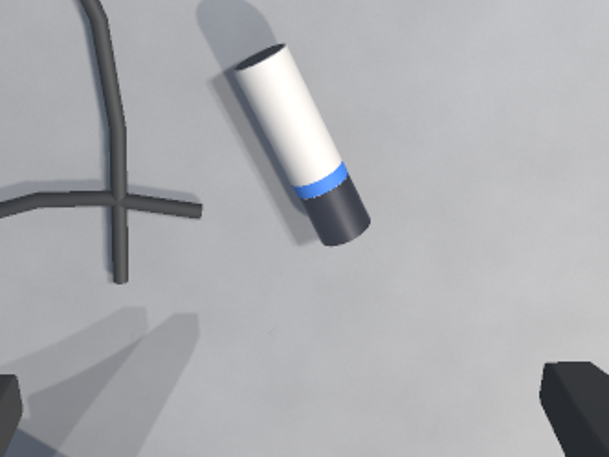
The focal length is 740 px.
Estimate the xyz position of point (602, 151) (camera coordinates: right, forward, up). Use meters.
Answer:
(0.100, 0.248, 0.026)

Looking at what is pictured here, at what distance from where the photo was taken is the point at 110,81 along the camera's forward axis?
0.228 m

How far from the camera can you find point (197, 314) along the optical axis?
0.269m

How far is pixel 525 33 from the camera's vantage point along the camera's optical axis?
0.231 metres

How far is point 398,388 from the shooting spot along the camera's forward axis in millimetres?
285

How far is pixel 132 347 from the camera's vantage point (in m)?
0.274

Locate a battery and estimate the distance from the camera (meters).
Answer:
(303, 144), 0.225 meters

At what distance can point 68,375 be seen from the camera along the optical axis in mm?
278

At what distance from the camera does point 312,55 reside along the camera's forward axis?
9.12 inches

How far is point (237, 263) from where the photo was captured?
0.261 meters
